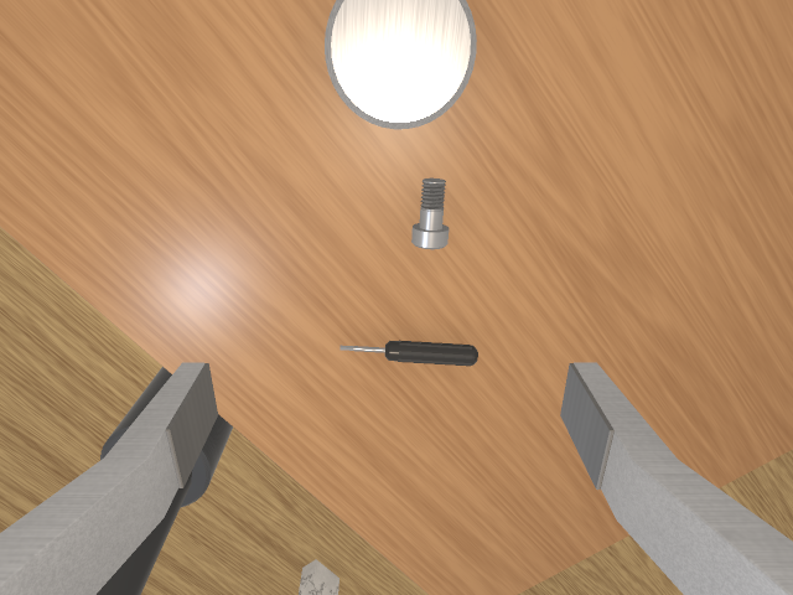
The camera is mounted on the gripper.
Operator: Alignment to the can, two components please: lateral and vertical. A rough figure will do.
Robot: Approximately 0 in to the right and 2 in up.
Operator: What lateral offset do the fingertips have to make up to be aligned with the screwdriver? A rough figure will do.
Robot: I'd say 1 in to the right.
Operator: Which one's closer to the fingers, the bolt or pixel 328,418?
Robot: The bolt.
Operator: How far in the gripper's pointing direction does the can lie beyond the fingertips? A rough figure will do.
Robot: About 9 in along the axis.
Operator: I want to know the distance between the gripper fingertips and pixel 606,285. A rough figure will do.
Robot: Estimated at 13 in.
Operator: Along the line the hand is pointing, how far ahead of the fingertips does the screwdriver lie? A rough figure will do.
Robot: Around 10 in to go.
